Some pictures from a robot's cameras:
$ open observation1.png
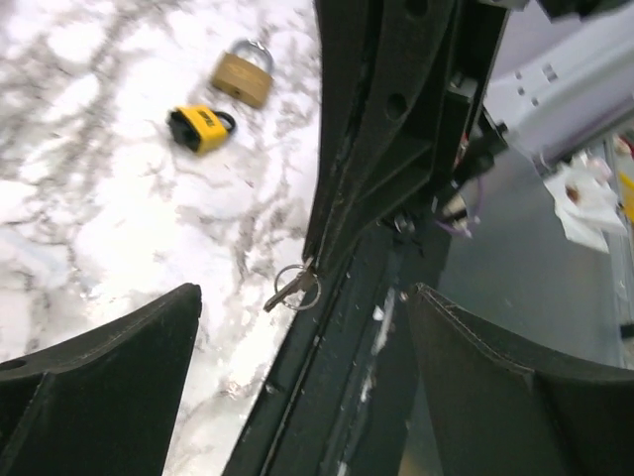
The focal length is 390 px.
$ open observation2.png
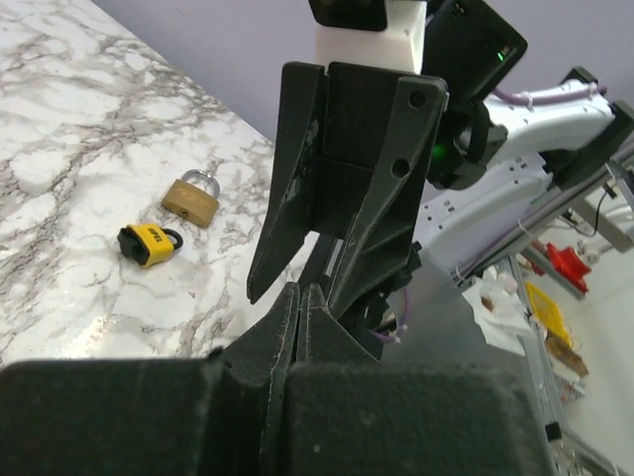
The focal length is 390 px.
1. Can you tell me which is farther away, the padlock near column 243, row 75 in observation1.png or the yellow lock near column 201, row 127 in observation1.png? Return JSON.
{"answer": "padlock"}
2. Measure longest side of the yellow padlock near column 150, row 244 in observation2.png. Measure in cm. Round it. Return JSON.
{"answer_cm": 7}
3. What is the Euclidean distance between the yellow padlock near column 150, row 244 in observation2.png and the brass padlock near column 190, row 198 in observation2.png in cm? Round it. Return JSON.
{"answer_cm": 11}
